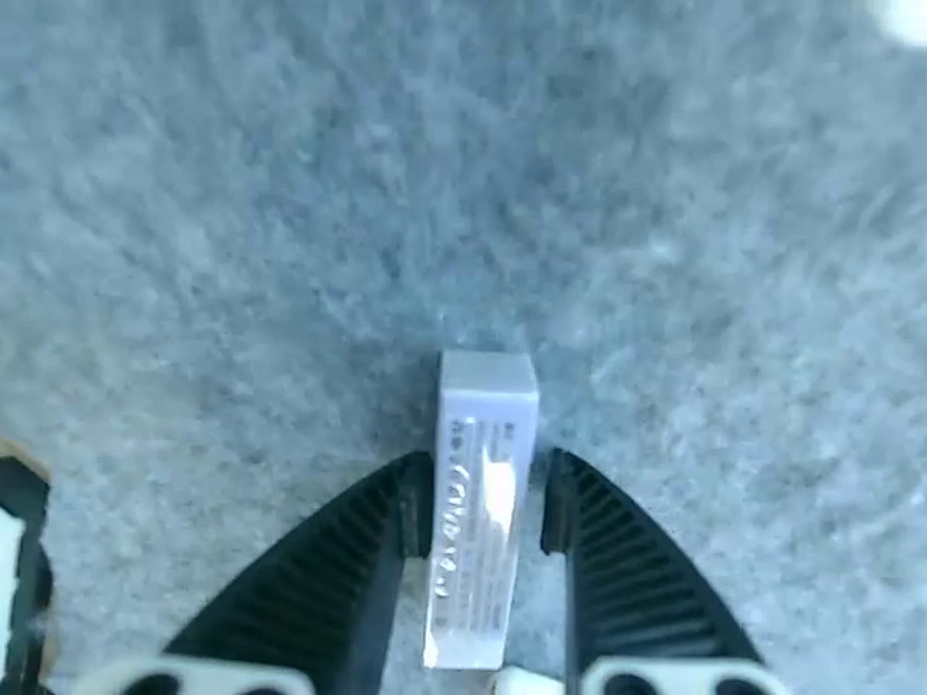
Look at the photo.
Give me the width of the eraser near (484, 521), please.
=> 1.3cm
